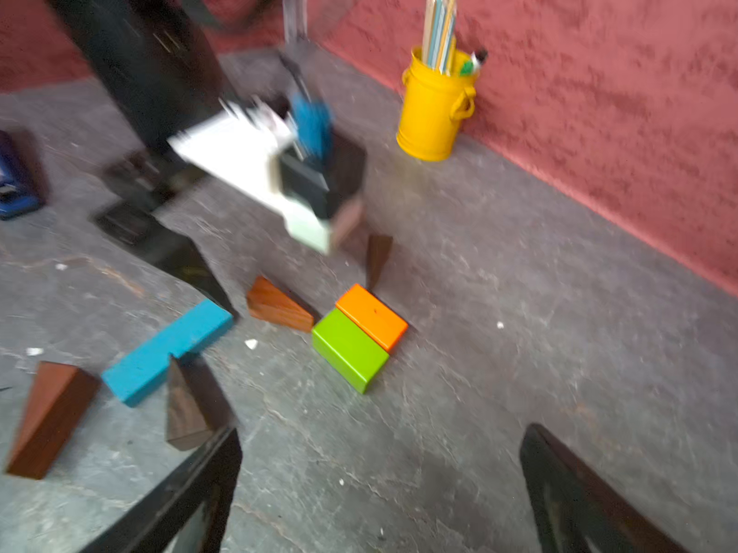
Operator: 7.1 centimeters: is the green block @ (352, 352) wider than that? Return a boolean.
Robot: False
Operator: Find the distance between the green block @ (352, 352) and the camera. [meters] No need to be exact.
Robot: 0.25
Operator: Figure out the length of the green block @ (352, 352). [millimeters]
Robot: 60
